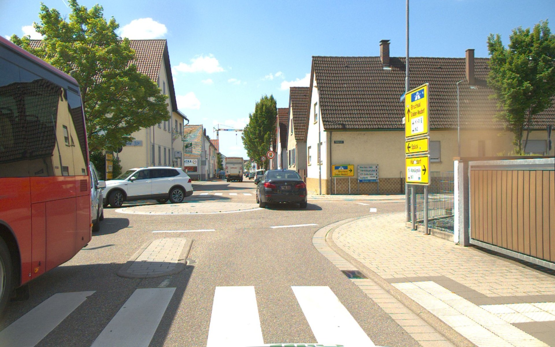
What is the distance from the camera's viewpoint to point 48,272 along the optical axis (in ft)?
19.0

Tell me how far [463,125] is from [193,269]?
25646 millimetres

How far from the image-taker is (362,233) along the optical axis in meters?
11.1

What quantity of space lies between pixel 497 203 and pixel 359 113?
21.5m

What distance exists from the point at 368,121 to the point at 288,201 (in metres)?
13.3

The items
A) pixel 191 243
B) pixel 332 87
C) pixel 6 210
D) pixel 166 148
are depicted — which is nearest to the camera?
pixel 6 210

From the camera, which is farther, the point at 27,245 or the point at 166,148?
the point at 166,148

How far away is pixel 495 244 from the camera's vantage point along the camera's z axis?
8.50 metres

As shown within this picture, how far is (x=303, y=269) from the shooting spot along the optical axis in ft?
23.9

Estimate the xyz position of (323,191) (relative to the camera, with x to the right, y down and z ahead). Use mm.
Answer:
(2581, 1237, 28895)

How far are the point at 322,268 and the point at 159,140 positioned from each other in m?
39.6

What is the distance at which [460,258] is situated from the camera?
7980mm

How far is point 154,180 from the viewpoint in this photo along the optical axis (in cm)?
2087

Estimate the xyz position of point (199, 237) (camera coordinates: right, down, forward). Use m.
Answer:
(-1.91, 1.46, 10.79)

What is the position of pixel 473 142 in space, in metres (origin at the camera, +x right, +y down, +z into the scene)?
(12.10, -1.71, 29.43)

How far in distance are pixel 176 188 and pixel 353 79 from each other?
15.2 metres

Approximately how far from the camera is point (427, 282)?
6.36 m

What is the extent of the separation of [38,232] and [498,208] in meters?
7.16

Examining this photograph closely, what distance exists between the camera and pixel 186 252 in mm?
8553

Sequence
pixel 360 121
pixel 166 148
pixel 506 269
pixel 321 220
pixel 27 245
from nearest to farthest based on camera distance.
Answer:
pixel 27 245 < pixel 506 269 < pixel 321 220 < pixel 360 121 < pixel 166 148

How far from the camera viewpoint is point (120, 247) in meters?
9.44

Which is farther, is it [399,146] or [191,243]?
[399,146]
